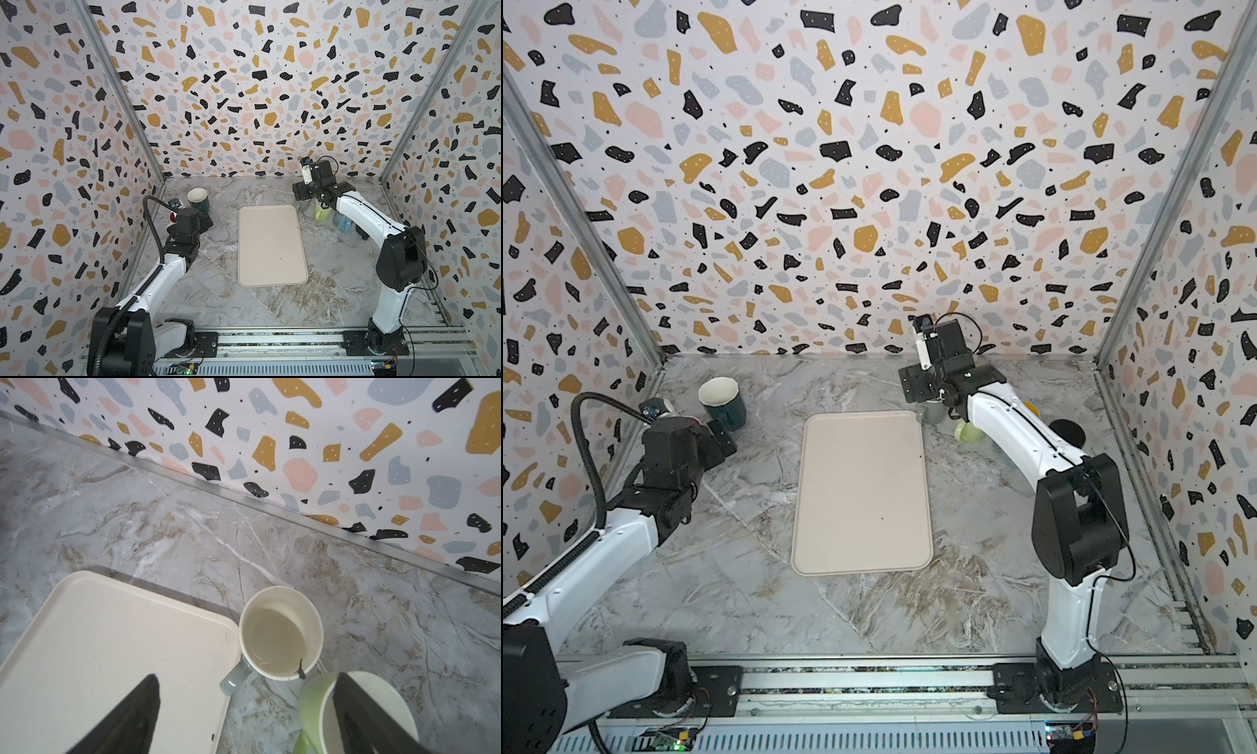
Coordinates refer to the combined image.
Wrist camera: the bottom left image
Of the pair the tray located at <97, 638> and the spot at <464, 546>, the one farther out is the spot at <464, 546>.
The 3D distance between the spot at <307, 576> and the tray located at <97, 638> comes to 31 centimeters.
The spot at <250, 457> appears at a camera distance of 34 centimeters.
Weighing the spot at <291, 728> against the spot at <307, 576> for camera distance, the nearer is the spot at <291, 728>.
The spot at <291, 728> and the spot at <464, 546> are 36 centimeters apart.
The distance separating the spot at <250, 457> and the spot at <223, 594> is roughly 21 centimeters.
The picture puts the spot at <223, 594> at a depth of 31 centimeters.
